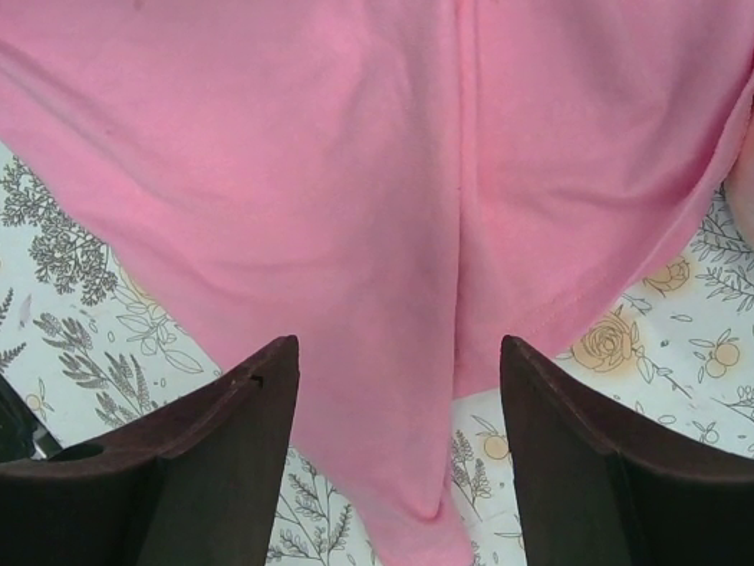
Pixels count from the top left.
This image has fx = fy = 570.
fingertip distance (the pink garment at x=397, y=147) (cm)	11.5
